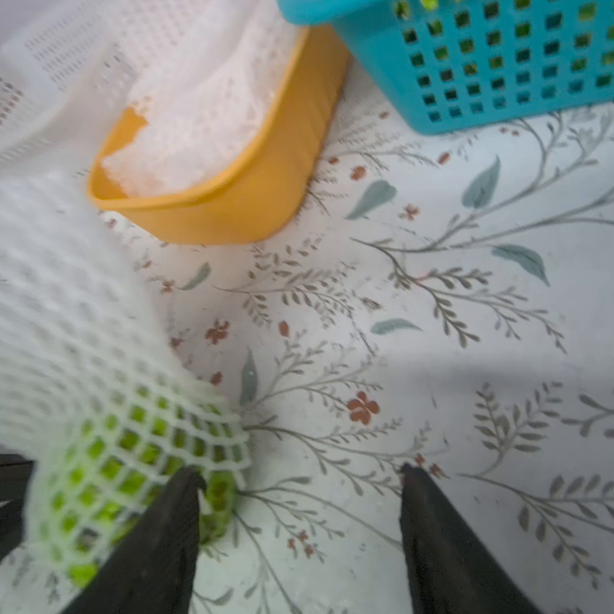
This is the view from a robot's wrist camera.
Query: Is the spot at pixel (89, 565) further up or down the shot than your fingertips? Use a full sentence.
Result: In the shot, the spot at pixel (89, 565) appears further down.
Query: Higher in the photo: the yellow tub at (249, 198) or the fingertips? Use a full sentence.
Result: In the photo, the yellow tub at (249, 198) appears higher than the fingertips.
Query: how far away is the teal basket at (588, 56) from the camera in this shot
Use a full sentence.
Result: From the lens, the teal basket is about 6.5 inches away.
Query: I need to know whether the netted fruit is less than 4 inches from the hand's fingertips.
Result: yes
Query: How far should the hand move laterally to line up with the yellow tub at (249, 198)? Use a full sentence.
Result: In the left-right direction, the yellow tub is displaced from the claw by 1.2 inches left.
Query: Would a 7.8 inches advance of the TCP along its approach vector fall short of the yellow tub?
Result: no
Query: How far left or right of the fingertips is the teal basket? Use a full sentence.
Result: Measured left/right from the fingertips, the teal basket sits 4.9 inches right.
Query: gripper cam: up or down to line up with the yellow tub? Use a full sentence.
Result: As shown by the wrist cam, the gripper reaches the yellow tub in aim by moving up.
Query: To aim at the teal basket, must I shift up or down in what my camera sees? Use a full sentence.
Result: For the jaws to point directly at the teal basket, the camera frame direction is up.
